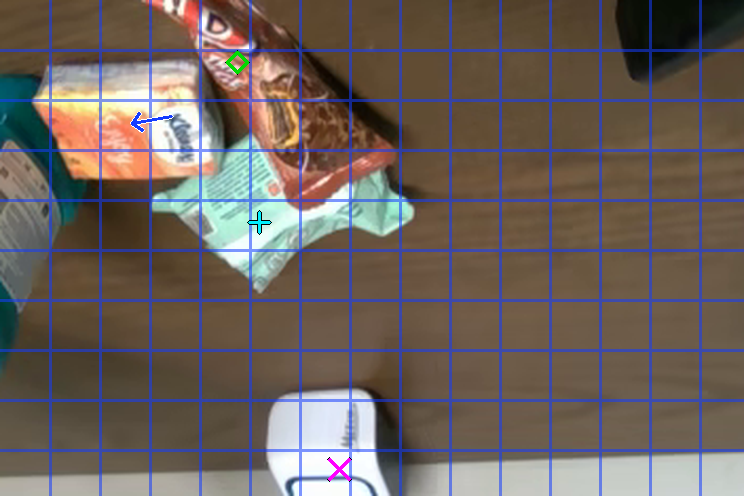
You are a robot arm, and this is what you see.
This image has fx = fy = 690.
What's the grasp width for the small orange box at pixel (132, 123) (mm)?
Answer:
53
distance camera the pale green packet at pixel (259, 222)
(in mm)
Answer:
330
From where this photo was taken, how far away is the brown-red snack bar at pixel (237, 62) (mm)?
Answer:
269
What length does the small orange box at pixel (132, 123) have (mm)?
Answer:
78
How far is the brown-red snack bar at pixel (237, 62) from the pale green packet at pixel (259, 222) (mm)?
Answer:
84
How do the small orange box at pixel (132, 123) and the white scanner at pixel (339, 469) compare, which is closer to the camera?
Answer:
small orange box
